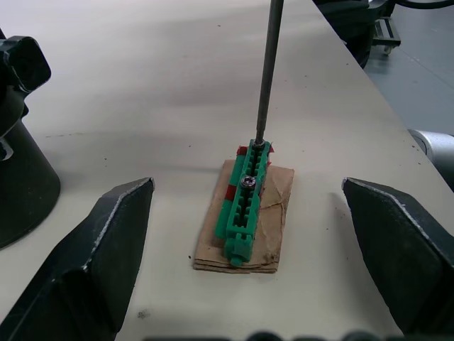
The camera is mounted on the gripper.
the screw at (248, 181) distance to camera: 9.3 cm
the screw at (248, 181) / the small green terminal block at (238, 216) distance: 1.3 cm
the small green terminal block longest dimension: 4.4 cm
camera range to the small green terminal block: 8.8 cm
